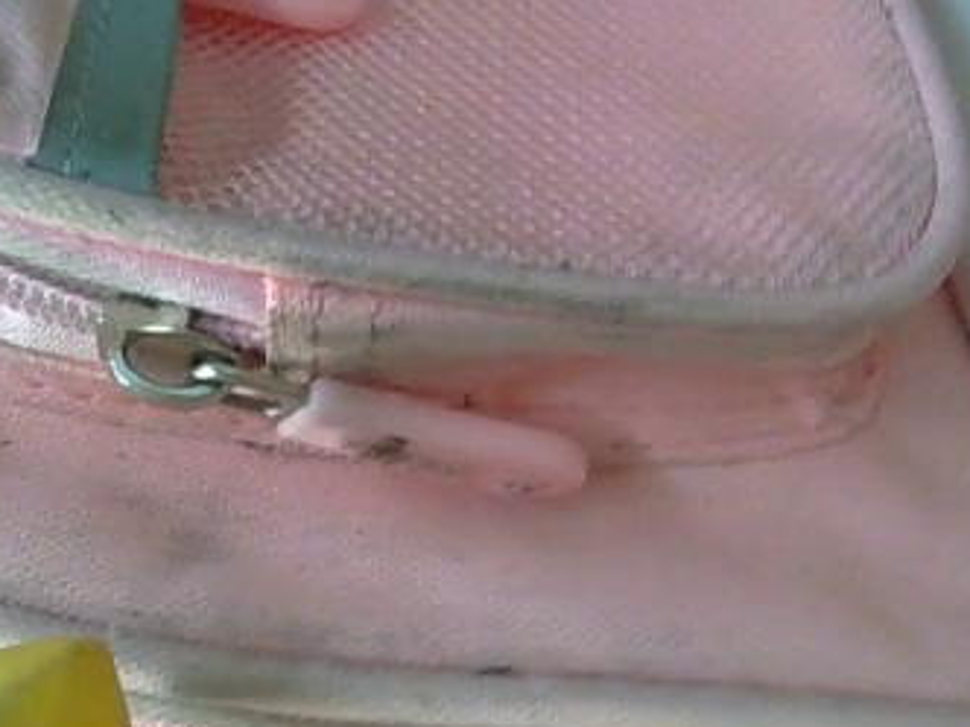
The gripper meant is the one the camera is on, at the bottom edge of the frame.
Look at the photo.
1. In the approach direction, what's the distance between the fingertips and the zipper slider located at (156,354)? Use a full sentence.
Looking down the gripper's axis, the fingertips are behind the zipper slider located at (156,354) by 1.1 inches.
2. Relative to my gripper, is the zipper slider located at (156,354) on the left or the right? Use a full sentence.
To grasp the zipper slider located at (156,354), the jaws have to slide left.
